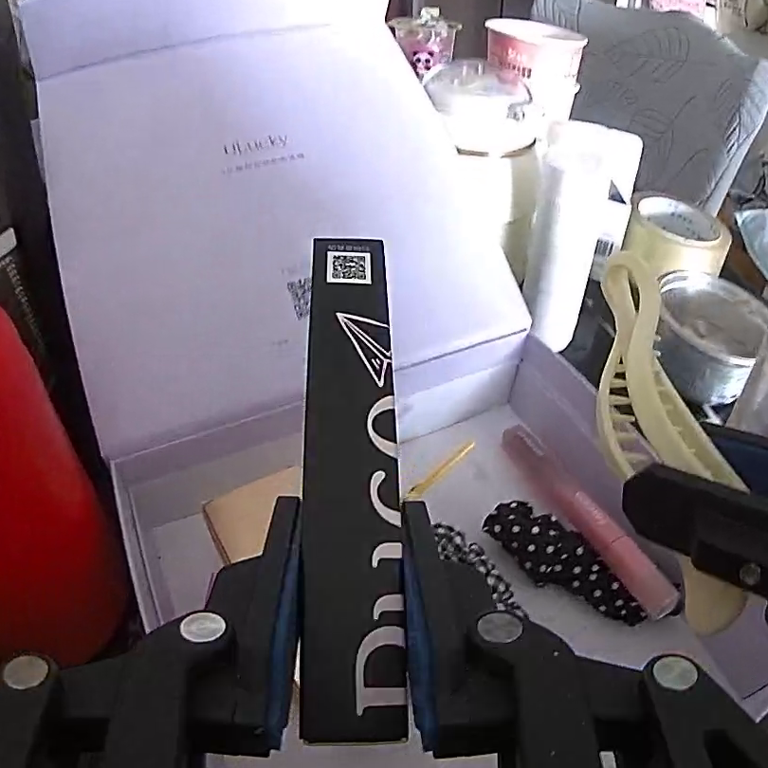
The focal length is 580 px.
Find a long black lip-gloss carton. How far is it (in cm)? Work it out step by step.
Location: (349, 521)
Edge pixels: (302, 491), (398, 491)
Span in the image = 398 - 302 = 96 px
Physical span ≈ 1.8 cm
Distance = focal length · physical span / span in the image = 580 · 1.8 / 96 = 10.9 cm
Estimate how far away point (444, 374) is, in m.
0.292
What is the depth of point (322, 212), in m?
0.286
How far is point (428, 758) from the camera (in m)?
0.191
